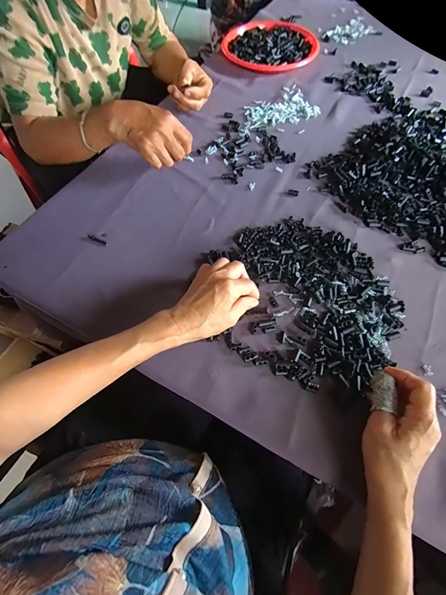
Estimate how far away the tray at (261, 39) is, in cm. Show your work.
Endpoints: (221, 47), (319, 47)
Actual size ≈ 25.0 cm
Size in pixels = 319 − 221 = 98 px
Focal length ≈ 300 px
Distance = focal length × actual size ÷ size in pixels = 300 × 25.0 ÷ 98 = 76.5 cm
